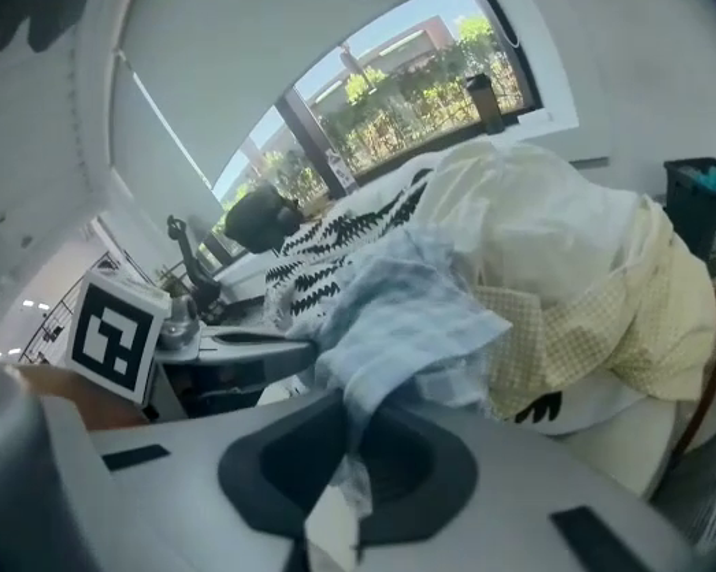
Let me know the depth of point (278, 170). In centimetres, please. Looks like 109.4 cm.
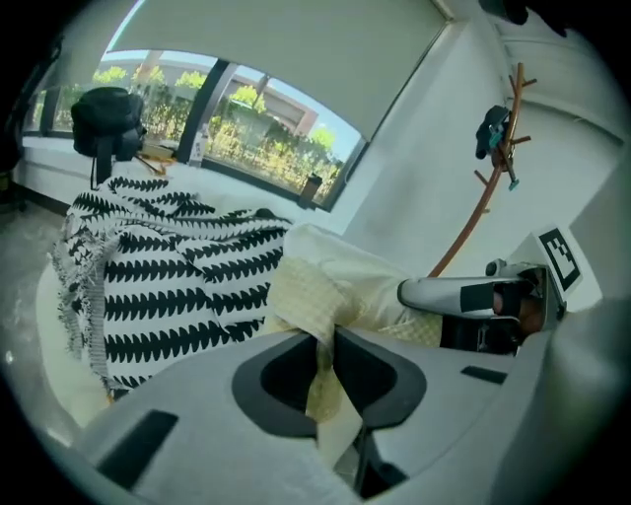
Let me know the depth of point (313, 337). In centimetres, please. Looks like 9.3 cm.
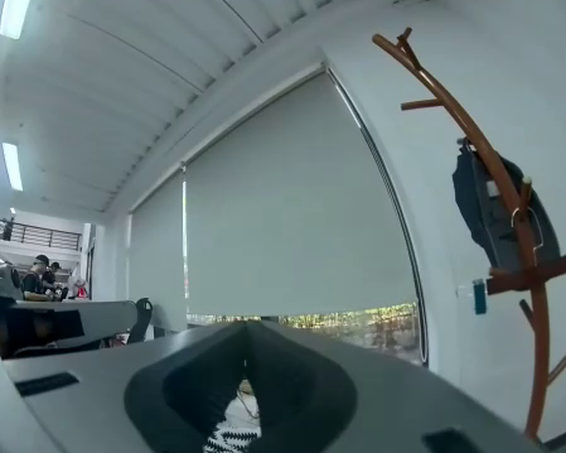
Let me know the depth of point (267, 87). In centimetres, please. Looks like 137.6 cm.
